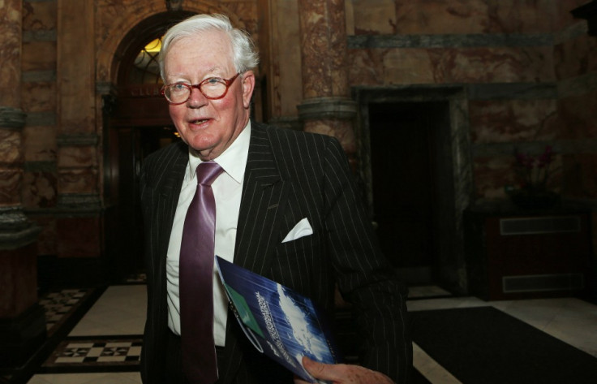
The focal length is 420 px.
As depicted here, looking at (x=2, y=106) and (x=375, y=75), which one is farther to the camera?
(x=375, y=75)

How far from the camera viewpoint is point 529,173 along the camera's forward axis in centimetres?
538

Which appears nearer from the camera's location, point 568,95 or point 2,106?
point 2,106

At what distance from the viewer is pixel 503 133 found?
5.54 metres

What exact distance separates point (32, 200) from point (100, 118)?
1659mm

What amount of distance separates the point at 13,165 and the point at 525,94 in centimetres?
598

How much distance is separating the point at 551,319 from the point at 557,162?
7.21ft

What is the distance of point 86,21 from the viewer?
6355mm

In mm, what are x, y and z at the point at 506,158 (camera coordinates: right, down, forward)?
(2771, -443, 5543)

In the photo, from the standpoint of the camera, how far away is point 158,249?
51.7 inches

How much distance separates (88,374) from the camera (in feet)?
11.3

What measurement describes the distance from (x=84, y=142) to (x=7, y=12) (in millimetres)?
2664

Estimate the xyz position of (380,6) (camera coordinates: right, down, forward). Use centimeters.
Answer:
(108, -244, 546)

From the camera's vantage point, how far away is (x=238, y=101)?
1241 millimetres

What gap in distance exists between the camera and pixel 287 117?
17.9 ft

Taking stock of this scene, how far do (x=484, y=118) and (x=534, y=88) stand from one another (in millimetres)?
776

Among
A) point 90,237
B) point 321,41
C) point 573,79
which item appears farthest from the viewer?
point 90,237

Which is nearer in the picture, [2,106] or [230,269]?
[230,269]

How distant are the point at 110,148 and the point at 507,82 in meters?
5.99

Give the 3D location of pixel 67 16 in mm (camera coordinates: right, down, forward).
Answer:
(-3518, -2671, 6344)

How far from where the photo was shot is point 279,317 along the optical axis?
0.82 metres

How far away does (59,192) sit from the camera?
630cm

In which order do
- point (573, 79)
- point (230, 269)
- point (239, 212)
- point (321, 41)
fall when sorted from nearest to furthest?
point (230, 269) < point (239, 212) < point (321, 41) < point (573, 79)
